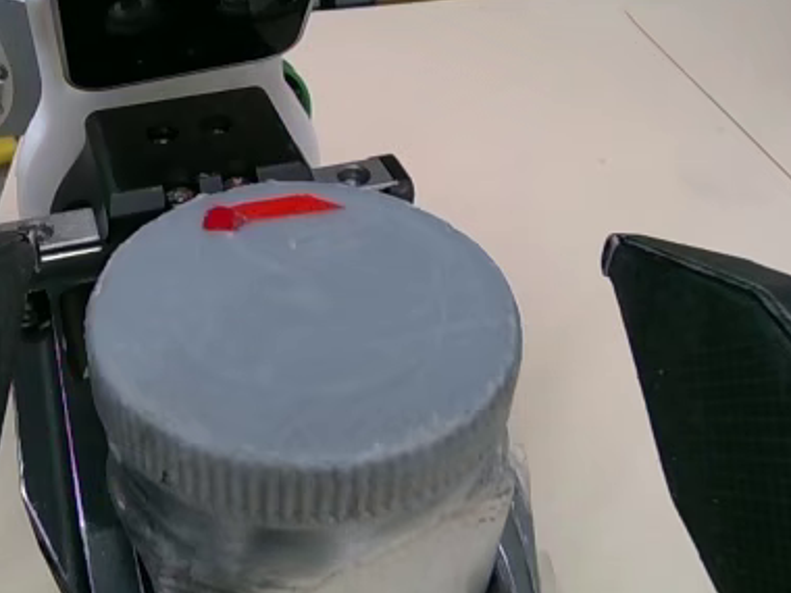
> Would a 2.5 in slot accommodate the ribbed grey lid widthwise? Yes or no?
Yes
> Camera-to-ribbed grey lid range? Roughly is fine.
3 in
